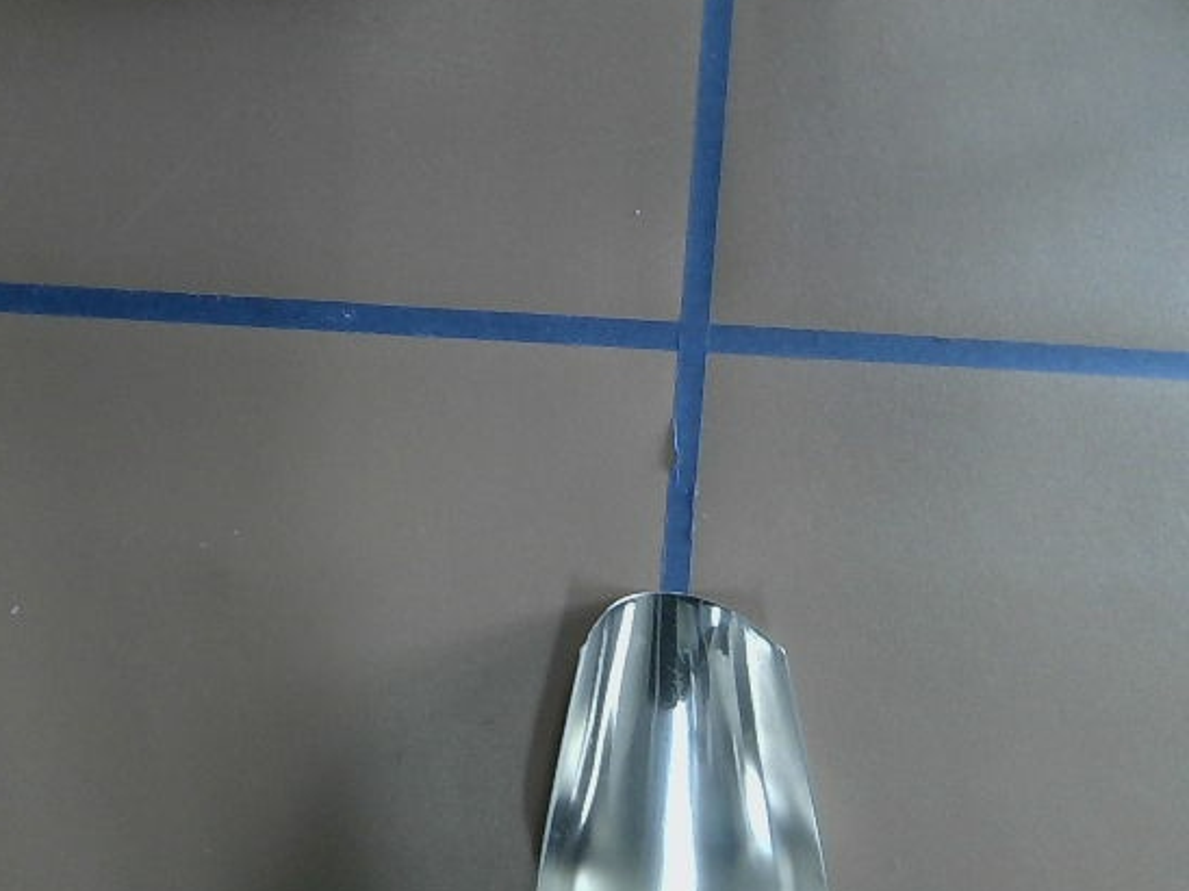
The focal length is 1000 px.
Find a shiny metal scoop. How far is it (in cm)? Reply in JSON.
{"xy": [680, 866], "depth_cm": 33.2}
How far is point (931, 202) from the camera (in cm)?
34.8
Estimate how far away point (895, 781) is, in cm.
36.2
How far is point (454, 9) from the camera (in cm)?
33.3
